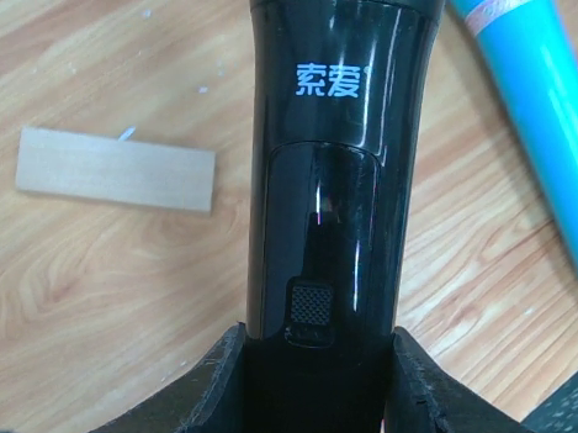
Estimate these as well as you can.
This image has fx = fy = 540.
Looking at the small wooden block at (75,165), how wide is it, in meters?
approx. 0.024 meters
